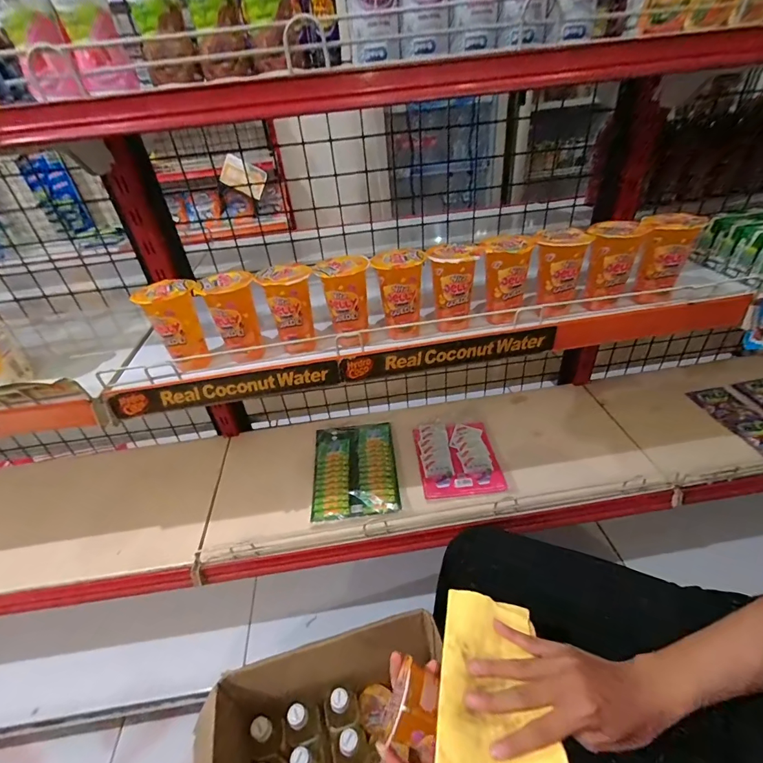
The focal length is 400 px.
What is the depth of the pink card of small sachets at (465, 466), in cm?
84.3
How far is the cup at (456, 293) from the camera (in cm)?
53.5
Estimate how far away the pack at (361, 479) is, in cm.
84.3
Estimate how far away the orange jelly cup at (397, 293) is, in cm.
53.0
